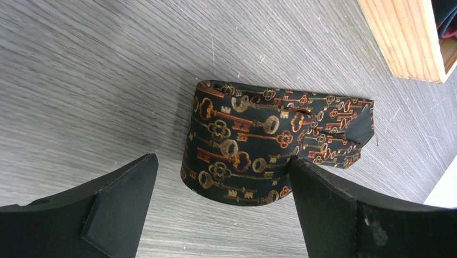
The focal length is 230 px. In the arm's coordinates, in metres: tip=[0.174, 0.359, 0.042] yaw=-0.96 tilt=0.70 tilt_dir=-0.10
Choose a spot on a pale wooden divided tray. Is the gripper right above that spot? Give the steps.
Pale wooden divided tray: at (419, 56)
Going straight down, the gripper lands at: (220, 160)
Offset right in the image ≈ 0.208 m
Offset up in the image ≈ 0.060 m
Image right, in the arm's axes = (cos(yaw), sin(yaw)) = (cos(-0.96), sin(-0.96)) = (0.574, -0.819)
Image up, in the arm's axes = (-sin(yaw), cos(yaw)) = (0.819, 0.574)
Move = offset right × image right + offset up × image up = 0.208 × (0.574, -0.819) + 0.060 × (0.819, 0.574) = (0.169, -0.136) m
Target = tip + move = (0.174, 0.359) + (0.169, -0.136) = (0.343, 0.223) m
Length of the move = √(0.169² + (-0.136)²) = 0.217 m
Lined up (within 0.02 m)? 0.217 ≥ 0.02, so no
